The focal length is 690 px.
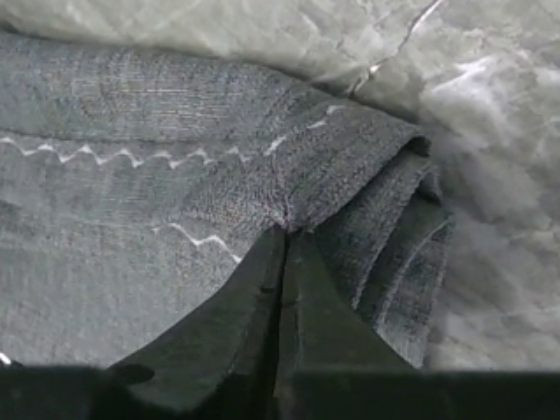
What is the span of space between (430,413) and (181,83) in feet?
0.637

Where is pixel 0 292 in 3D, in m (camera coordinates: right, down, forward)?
(-0.136, 0.040, 0.346)

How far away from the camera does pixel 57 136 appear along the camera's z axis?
0.872 feet

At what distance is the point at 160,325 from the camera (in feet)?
0.955

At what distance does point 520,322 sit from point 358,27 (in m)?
0.095

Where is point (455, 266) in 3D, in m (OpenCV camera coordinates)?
(0.051, 0.016, 0.199)

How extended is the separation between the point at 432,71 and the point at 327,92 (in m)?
0.032

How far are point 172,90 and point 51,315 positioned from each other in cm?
15.8

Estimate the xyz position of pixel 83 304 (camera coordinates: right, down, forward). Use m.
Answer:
(-0.087, 0.042, 0.313)

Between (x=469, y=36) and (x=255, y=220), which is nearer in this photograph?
(x=469, y=36)

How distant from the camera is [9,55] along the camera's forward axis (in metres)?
0.246

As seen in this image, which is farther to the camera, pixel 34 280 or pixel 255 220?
pixel 34 280

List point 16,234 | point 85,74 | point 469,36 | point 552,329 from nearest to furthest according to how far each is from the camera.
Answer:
1. point 469,36
2. point 552,329
3. point 85,74
4. point 16,234

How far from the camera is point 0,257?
1.085ft

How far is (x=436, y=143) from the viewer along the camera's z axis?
0.183 metres

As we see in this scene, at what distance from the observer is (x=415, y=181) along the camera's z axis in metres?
0.181

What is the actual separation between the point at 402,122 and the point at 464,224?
3.6 centimetres

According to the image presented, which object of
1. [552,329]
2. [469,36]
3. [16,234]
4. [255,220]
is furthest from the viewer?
[16,234]

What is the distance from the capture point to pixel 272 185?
0.680 feet

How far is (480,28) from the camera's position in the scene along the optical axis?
161 millimetres

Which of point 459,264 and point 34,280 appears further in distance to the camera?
point 34,280

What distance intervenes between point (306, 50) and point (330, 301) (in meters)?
0.104

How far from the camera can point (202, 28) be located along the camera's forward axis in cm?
20.4
